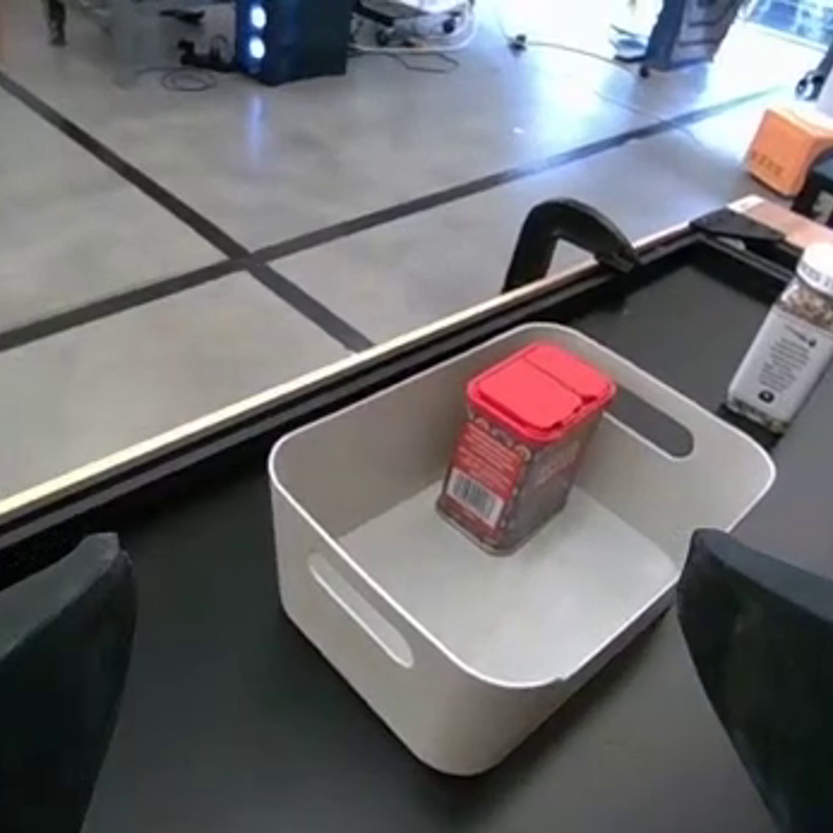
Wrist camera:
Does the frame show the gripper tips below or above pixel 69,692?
above
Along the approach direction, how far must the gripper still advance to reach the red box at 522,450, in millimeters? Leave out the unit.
218
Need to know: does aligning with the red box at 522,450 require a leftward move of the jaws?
no
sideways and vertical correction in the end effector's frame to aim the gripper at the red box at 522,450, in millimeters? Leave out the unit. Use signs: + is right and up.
[69, -64]
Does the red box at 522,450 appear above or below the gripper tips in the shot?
above
